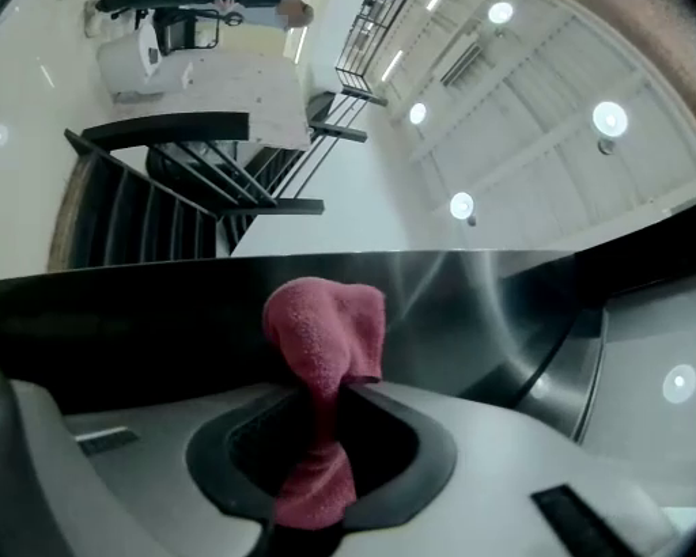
Input: Measure how far point <284, 310> and the red cloth near <325, 324> are from each other. Answer in cm. A rough figure will do.
Output: 2 centimeters
Input: Measure how far point <483, 300> and point <363, 234> are from each other. Answer in cm. A rough figure will do.
Output: 361 centimeters
Input: Measure how far point <245, 235> and point <441, 173> are from each other. Answer in cm. A rough figure will do.
Output: 438 centimeters
